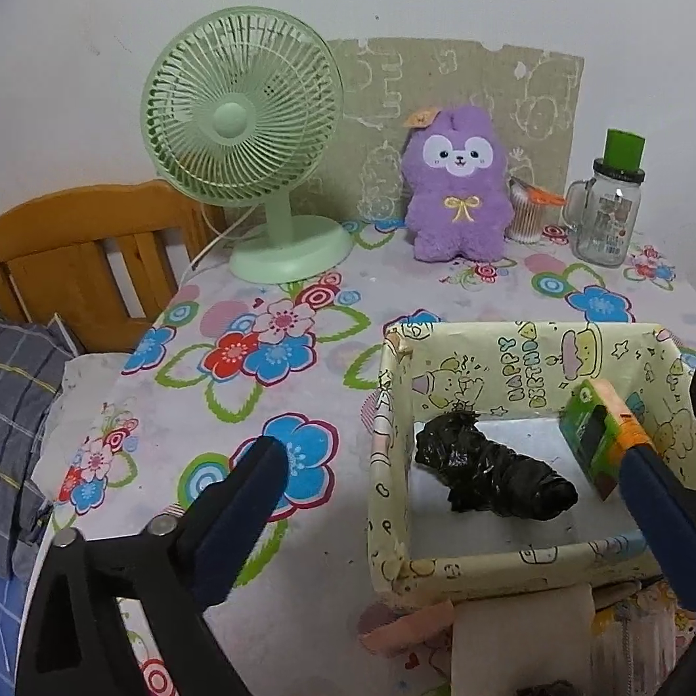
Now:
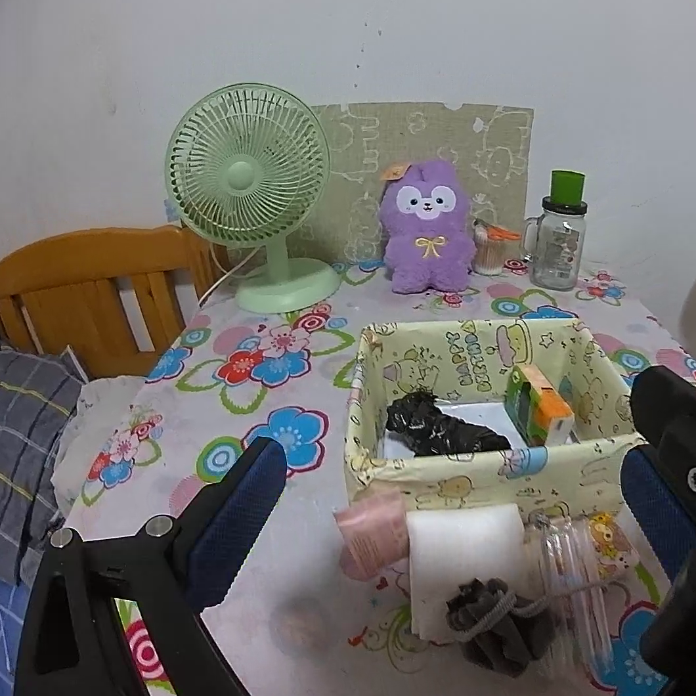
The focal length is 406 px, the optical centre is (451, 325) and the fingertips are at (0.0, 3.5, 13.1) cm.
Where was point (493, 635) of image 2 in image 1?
out of view
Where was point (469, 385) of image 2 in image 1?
[519, 401]
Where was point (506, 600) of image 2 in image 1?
out of view
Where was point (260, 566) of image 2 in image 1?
[262, 636]
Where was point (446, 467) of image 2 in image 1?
[516, 571]
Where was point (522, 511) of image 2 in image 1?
[594, 591]
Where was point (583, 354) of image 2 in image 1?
[666, 373]
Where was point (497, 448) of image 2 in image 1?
[562, 499]
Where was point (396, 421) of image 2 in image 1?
[430, 454]
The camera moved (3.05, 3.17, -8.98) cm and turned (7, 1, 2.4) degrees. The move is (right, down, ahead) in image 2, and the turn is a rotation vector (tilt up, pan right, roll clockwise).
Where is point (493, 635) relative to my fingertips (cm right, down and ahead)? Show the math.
In image 1: out of view, so can't triangulate
Estimated depth: about 16.5 cm
Right of the camera: about 2.2 cm
Down from the camera: about 16.2 cm
Offset = (right, down, depth) - fingertips = (2.2, 16.2, 16.5) - (0.0, 3.5, 13.1) = (2.2, 12.7, 3.4) cm
Is that point where the fingertips would close? no
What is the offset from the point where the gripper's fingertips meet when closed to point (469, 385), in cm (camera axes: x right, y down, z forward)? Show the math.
In image 1: (519, 401)
Lens distortion: small
With the camera's turn undone = (519, 401) rotated by (-7, -1, -2.4) degrees = (518, 451)
Parallax in y = 451 - 385 = 66 px
Pixels from centre = 451 - 325 = 126 px
Depth = (focal length * move down - pixels from centre * move ahead) / parallax = (406 * 3.17 - 126 * (-8.98)) / 66 = (1287.02 - (-1131.48)) / 66 = 2418.5 / 66 = 36.6 cm
Right of the camera = (x - centre x) * depth / focal length = (469 - 451) * 36.6 / 406 = 1.6 cm
Down from the camera = (y - centre y) * depth / focal length = (385 - 325) * 36.6 / 406 = 5.4 cm
Offset = (right, down, depth) - fingertips = (1.6, 5.4, 36.6) - (0.0, 3.5, 13.1) = (1.6, 1.9, 23.5) cm
Is that point where the fingertips would close? no
